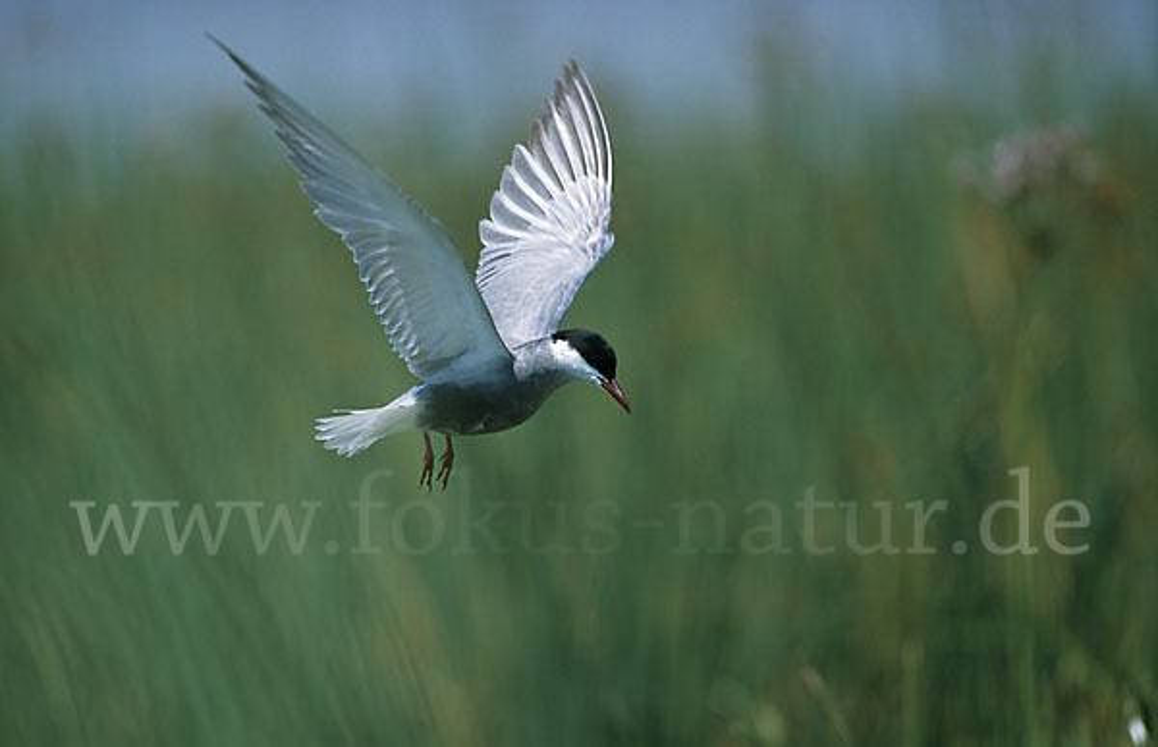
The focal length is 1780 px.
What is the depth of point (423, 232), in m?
1.262
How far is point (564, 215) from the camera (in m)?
1.643
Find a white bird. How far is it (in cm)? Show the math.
Location: (435, 288)
Edge pixels: (219, 41), (504, 427)
Size in the image = sqrt((504 - 219)**2 + (427 - 41)**2) = 480 px
Real size ~ 34.0 cm
Depth = focal length * real size / size in the image = 1780 * 34.0 / 480 = 126.1 cm
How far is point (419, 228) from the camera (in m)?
1.259
